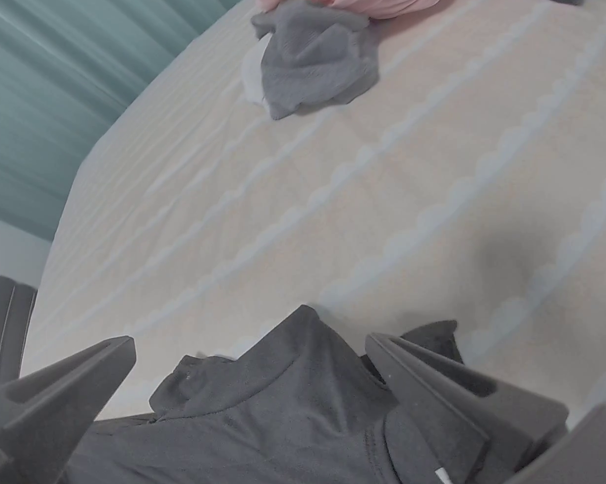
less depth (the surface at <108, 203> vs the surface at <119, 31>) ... surface at <108, 203>
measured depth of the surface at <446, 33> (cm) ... 21
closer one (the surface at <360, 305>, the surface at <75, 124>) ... surface at <360, 305>
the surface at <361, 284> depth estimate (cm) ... 18
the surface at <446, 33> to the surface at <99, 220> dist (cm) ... 70
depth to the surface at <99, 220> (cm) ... 46
